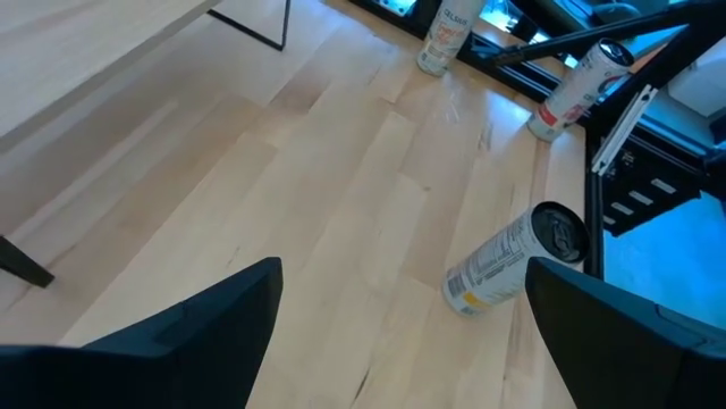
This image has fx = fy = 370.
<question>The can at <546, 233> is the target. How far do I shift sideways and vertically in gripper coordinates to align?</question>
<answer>The sideways and vertical offset from the gripper's axis to the can at <546, 233> is 12.9 cm to the right and 6.0 cm down.</answer>
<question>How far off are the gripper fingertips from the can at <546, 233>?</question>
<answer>The can at <546, 233> lies roughly 21.8 cm from the fingertips.</answer>
